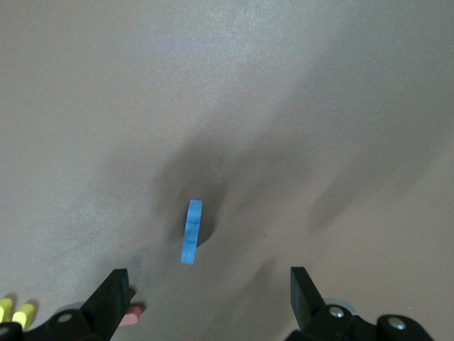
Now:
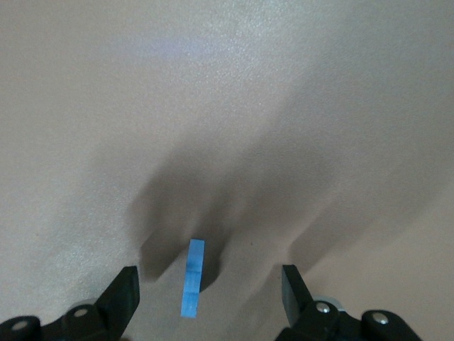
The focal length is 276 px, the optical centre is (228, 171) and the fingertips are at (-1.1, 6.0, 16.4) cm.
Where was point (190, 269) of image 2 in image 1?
[190, 221]
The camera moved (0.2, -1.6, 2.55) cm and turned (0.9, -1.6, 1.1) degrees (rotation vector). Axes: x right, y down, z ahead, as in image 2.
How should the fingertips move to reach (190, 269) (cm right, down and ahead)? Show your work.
Match in image 1: (190, 221)
Lens distortion: small
With the camera's turn undone = (190, 221) rotated by (-0.9, 1.6, -1.1) degrees = (199, 226)
Parallax in y = 226 - 269 = -43 px
Pixels from centre = 226 - 171 = 55 px
Depth = (focal length * move down - pixels from centre * move ahead) / parallax = (276 * (-1.6) - 55 * 2.55) / (-43) = (-441.6 - 140.25) / (-43) = -581.85 / (-43) = 13.5 cm
Right of the camera = (x - centre x) * depth / focal length = (190 - 228) * 13.5 / 276 = -1.9 cm
Down from the camera = (y - centre y) * depth / focal length = (269 - 171) * 13.5 / 276 = 4.8 cm
From the fingertips = (right, down, depth) - fingertips = (-1.9, 4.8, 13.5) - (-1.1, 6.0, 16.4) = (-0.8, -1.2, -2.9) cm
If I closed now, would that point be between the fingertips? maybe
